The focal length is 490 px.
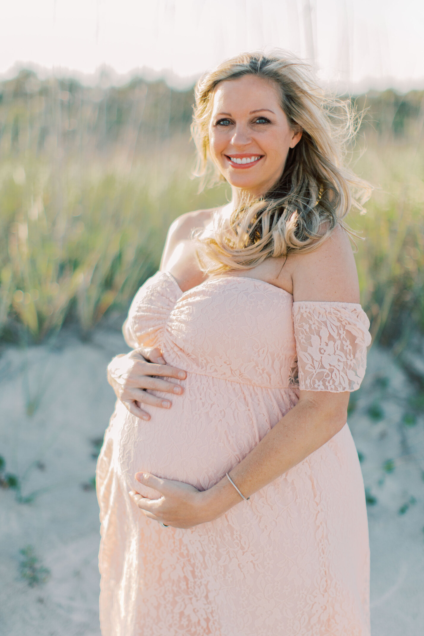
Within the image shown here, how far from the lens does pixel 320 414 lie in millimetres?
1322

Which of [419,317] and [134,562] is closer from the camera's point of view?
[134,562]

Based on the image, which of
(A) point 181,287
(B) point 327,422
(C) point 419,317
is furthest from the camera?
(C) point 419,317

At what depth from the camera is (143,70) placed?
375 cm

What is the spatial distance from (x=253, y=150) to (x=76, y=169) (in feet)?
9.49

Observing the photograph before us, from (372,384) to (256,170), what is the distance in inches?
88.7

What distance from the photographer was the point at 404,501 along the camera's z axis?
9.79 feet

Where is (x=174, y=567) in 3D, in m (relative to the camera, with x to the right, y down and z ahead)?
(-0.11, 0.75, 1.45)

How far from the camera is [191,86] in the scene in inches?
188

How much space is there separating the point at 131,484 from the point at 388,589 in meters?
1.81

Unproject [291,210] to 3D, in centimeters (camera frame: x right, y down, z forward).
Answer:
(24, -33, 149)

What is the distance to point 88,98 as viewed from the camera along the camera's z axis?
376 cm

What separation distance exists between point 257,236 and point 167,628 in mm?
1224

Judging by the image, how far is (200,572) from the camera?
1.43m

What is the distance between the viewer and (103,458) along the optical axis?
1.78 m

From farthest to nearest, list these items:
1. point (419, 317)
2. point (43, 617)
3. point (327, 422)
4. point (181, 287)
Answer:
point (419, 317)
point (43, 617)
point (181, 287)
point (327, 422)

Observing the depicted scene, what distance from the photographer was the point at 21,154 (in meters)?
4.01

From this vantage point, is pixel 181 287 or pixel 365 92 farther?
pixel 365 92

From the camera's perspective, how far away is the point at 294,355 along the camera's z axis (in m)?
1.40

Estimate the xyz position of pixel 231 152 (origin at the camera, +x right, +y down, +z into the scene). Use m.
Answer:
(0.06, -0.53, 1.56)

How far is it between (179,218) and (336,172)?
0.72m

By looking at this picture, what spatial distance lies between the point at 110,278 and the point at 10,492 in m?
1.61

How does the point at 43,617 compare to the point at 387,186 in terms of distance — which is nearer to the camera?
the point at 43,617
